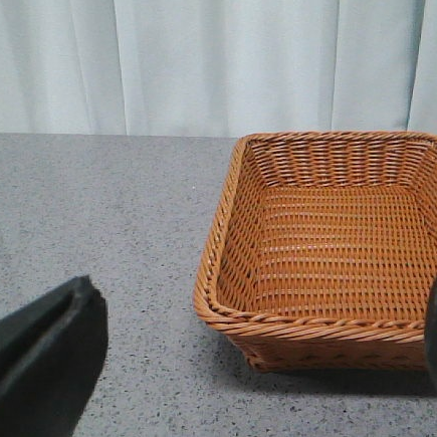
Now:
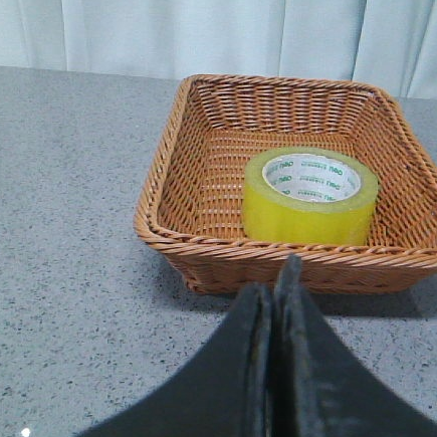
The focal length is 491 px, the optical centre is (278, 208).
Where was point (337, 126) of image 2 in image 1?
[395, 177]
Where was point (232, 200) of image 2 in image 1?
[291, 263]
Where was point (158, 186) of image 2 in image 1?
[216, 257]
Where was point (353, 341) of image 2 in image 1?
[434, 427]
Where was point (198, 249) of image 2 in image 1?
[260, 329]
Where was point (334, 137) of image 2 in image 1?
[393, 189]
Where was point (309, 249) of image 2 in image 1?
[380, 326]
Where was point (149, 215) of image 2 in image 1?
[208, 291]
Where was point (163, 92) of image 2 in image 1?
[217, 151]
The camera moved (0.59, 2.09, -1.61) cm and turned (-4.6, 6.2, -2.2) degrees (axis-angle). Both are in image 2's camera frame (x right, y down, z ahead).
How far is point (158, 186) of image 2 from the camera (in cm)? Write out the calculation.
Same point in image 1: (216, 257)
Lens distortion: small
With the camera's turn undone = (216, 257) rotated by (4.6, -6.2, 2.2) degrees = (160, 214)
Shift in y = 214 - 186 = 28 px
Pixels from centre = 214 - 208 = 6 px
Depth = (focal length × move down - pixels from centre × move ahead) / shift = (491 × 2.09 - 6 × (-1.61)) / 28 = (1026.19 - (-9.66)) / 28 = 1035.85 / 28 = 37.0 cm
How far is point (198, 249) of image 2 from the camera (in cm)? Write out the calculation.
Same point in image 1: (260, 329)
Lens distortion: small
With the camera's turn undone = (260, 329) rotated by (4.6, -6.2, 2.2) degrees = (203, 287)
Shift in y = 287 - 249 = 38 px
Pixels from centre = 287 - 208 = 79 px
Depth = (focal length × move down - pixels from centre × move ahead) / shift = (491 × 2.09 - 79 × (-1.61)) / 38 = (1026.19 - (-127.19)) / 38 = 1153.38 / 38 = 30.4 cm
